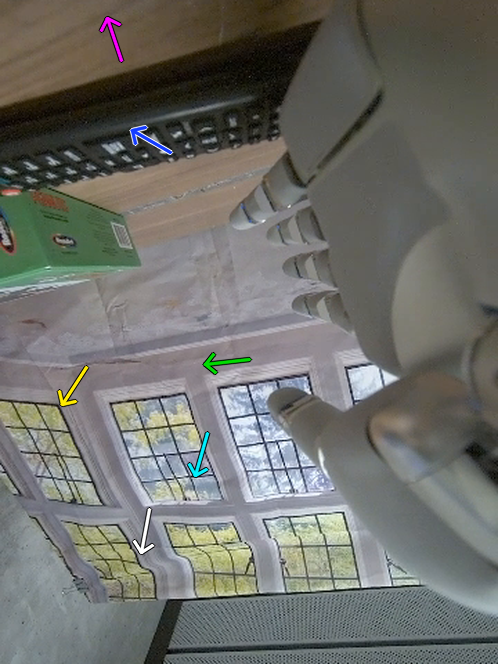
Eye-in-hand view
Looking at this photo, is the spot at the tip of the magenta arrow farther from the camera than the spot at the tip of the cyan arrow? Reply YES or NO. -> NO
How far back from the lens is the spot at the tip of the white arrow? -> 32.8 in
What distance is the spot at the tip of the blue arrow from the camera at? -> 4.7 in
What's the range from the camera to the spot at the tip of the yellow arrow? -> 27.8 in
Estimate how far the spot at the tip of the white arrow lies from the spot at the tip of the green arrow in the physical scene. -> 22.9 in
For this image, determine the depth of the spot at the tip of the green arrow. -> 24.4 in
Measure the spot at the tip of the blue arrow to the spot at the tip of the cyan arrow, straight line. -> 27.9 in
